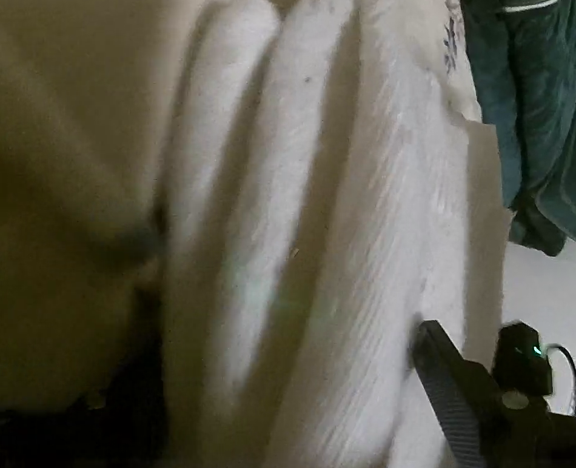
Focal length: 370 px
If I'm looking through this camera, how far away is the point at 533,321, in mm? Roughly is fine. Number only.

872

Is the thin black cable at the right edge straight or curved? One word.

Curved

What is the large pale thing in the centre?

Folded or bunched cloth

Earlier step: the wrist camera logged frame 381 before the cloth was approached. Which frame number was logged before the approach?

Frame 381

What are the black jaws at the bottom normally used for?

Gripping and holding objects

